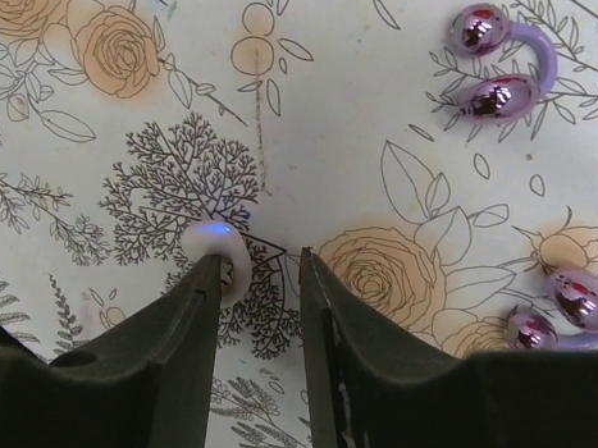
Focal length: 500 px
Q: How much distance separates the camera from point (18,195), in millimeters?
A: Approx. 168 millimetres.
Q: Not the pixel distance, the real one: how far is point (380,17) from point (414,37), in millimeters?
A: Approx. 10 millimetres.
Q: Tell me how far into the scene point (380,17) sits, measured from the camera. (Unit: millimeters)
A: Approx. 134 millimetres.
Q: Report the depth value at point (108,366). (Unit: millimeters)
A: Approx. 68 millimetres.
